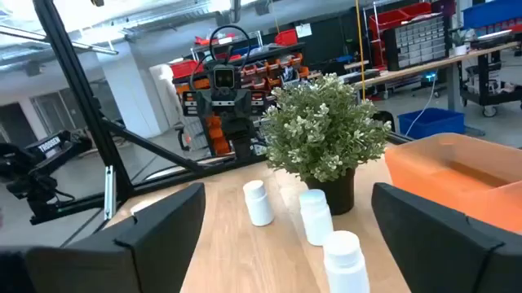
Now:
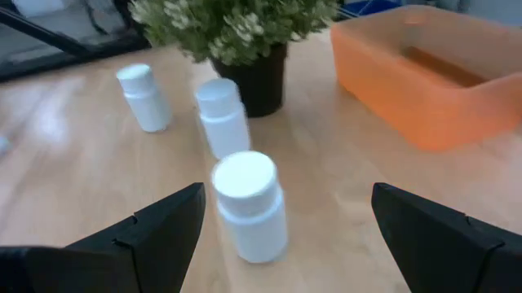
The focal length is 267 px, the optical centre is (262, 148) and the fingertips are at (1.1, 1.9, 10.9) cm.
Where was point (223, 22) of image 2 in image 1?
[319, 159]
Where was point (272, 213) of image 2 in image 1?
[358, 268]
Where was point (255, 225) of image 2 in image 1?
[347, 274]
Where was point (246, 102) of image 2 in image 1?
[330, 205]
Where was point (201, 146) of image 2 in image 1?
[297, 235]
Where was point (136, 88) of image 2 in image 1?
[255, 195]
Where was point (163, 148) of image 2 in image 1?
[270, 236]
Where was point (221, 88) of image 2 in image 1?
[316, 195]
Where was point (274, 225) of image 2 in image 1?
[359, 277]
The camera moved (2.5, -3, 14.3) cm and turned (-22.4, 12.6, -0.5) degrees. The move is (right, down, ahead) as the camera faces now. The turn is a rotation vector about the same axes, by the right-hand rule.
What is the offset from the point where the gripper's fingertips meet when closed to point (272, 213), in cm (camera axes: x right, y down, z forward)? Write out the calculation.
Same point in image 1: (358, 268)
Lens distortion: small
With the camera's turn undone = (358, 268) rotated by (22.4, -12.6, 0.5) degrees = (289, 154)
Shift in y = 154 - 213 = -59 px
Pixels from centre = 154 - 148 = 6 px
Depth = (focal length * move down - pixels from centre * move ahead) / shift = (267 * (-3) - 6 * 14.3) / (-59) = (-801 - 85.8) / (-59) = -886.8 / (-59) = 15.0 cm
Right of the camera = (x - centre x) * depth / focal length = (272 - 262) * 15.0 / 267 = 0.6 cm
Down from the camera = (y - centre y) * depth / focal length = (213 - 148) * 15.0 / 267 = 3.7 cm
From the fingertips = (right, down, depth) - fingertips = (0.6, 3.7, 15.0) - (1.1, 1.9, 10.9) = (-0.5, 1.8, 4.1) cm
Between the fingers? no
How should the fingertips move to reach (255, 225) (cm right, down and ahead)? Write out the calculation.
Same point in image 1: (347, 274)
Lens distortion: small
With the camera's turn undone = (347, 274) rotated by (22.4, -12.6, 0.5) degrees = (280, 159)
Shift in y = 159 - 225 = -66 px
Pixels from centre = 159 - 148 = 11 px
Depth = (focal length * move down - pixels from centre * move ahead) / shift = (267 * (-3) - 11 * 14.3) / (-66) = (-801 - 157.3) / (-66) = -958.3 / (-66) = 14.5 cm
Right of the camera = (x - centre x) * depth / focal length = (255 - 262) * 14.5 / 267 = -0.4 cm
Down from the camera = (y - centre y) * depth / focal length = (225 - 148) * 14.5 / 267 = 4.2 cm
From the fingertips = (right, down, depth) - fingertips = (-0.4, 4.2, 14.5) - (1.1, 1.9, 10.9) = (-1.5, 2.3, 3.6) cm
Between the fingers? no
